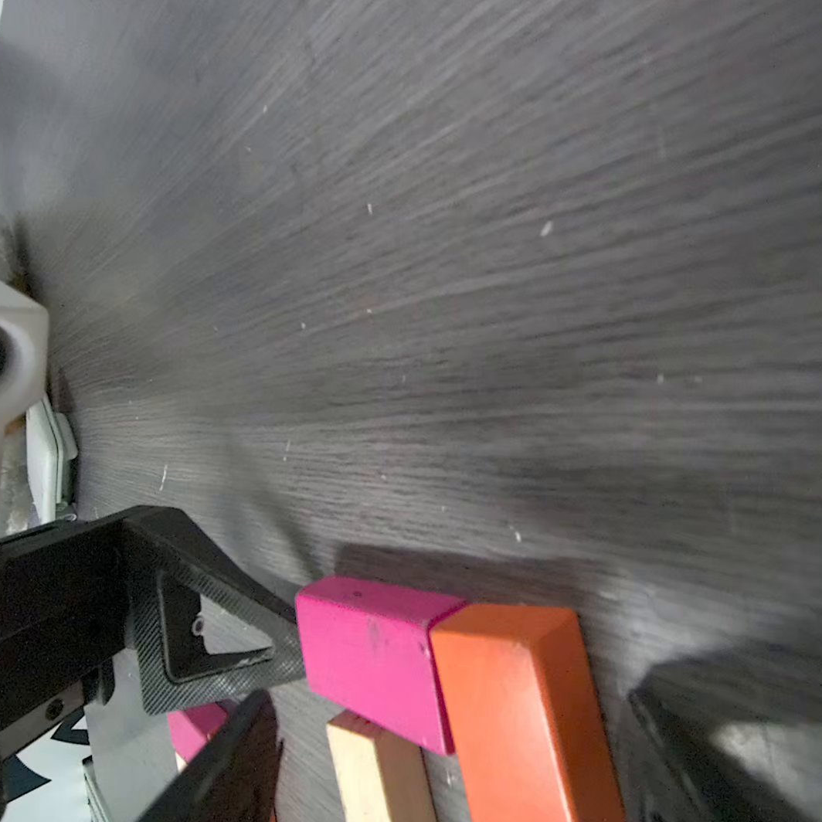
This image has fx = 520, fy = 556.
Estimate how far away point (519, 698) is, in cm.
9.5
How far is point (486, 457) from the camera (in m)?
0.11
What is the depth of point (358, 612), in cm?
12.8
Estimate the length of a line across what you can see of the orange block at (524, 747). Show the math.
Real size ≈ 3.1 cm
Edge pixels: (460, 762), (604, 729)
Size in the image = √((604 − 460)² + (762 − 729)²) = 148 px
